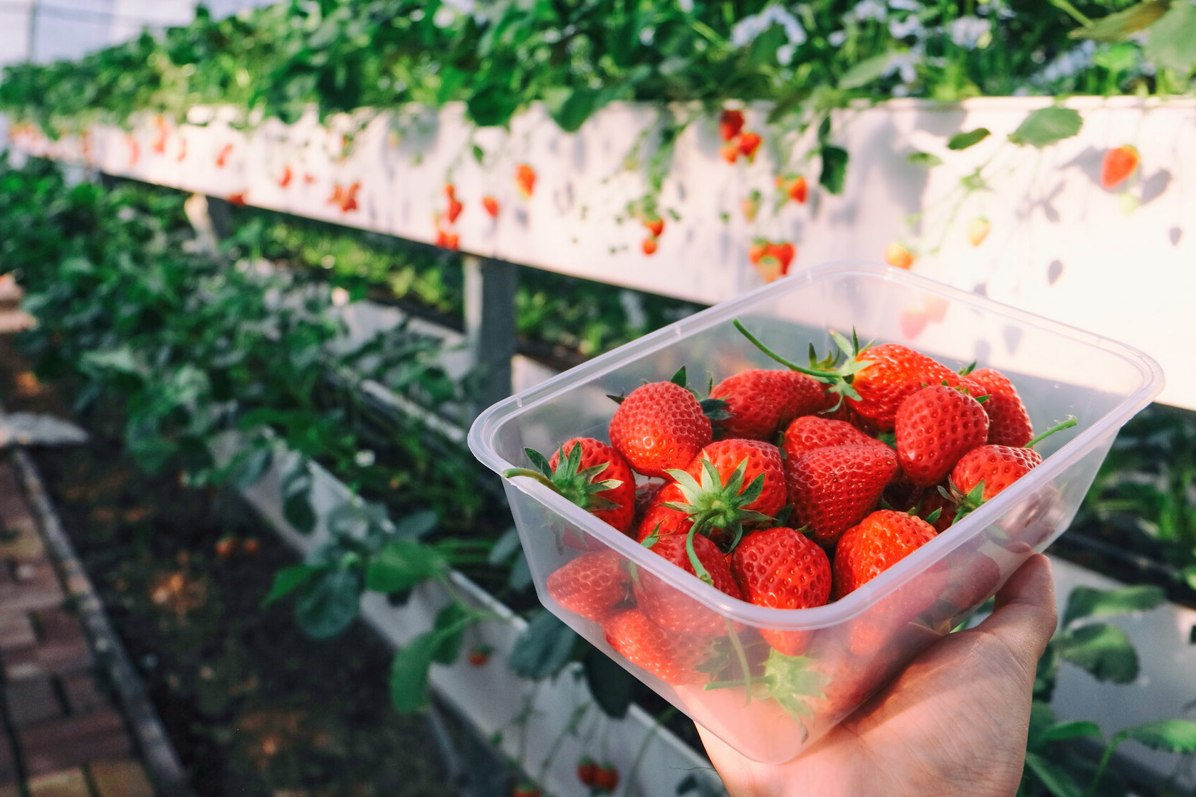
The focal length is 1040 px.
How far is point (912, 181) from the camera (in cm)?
42.3
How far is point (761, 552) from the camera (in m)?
0.276
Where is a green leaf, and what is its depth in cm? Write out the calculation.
Location: (1110, 601)
Endpoints: (1063, 610), (1165, 594)
Size in the image = sqrt((1165 - 1063)^2 + (610 - 594)^2) = 103 px
Actual size: about 4.6 cm
Distance = focal length * actual size / size in the image = 1040 * 4.6 / 103 = 46.4 cm
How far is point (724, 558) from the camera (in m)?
0.282
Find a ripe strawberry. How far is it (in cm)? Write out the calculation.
Location: (782, 577)
Endpoints: (768, 529), (800, 652)
Size in the image = sqrt((800 - 768)^2 + (652 - 529)^2) = 127 px
Actual size: about 3.4 cm
Distance = focal length * actual size / size in the image = 1040 * 3.4 / 127 = 27.8 cm
